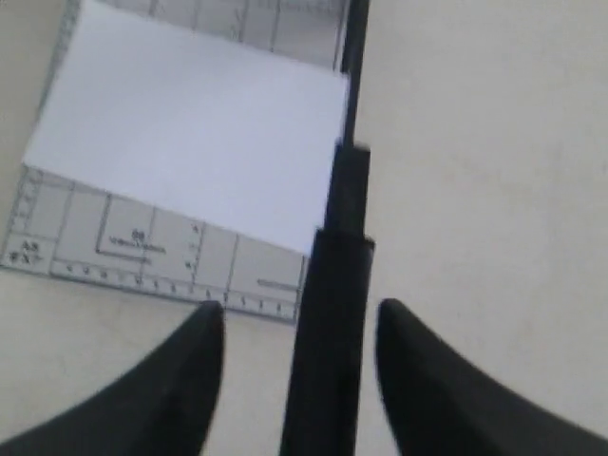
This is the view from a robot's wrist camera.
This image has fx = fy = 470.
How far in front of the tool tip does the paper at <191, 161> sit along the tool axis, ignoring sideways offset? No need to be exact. That'd be 17 cm.
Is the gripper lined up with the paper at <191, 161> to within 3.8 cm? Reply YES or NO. NO.
